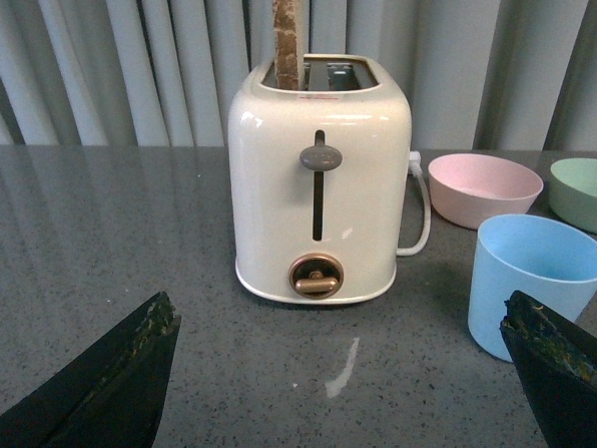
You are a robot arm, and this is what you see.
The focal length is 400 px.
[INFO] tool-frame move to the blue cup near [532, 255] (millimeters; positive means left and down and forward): (-162, 101, 157)
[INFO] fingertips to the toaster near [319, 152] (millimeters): 135
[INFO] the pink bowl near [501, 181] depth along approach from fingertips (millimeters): 342
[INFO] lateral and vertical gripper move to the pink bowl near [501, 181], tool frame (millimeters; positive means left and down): (-229, 131)
